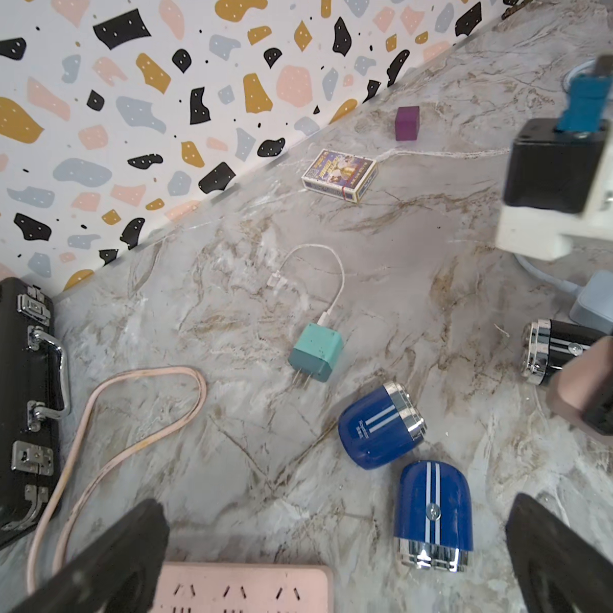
<question>Would moving the gripper 2 inches in its pointing direction leave it still before the pale power strip? Reply YES or NO.</question>
<answer>YES</answer>
<question>I'm aiming for the pale power strip: left or right from here?</question>
<answer>left</answer>
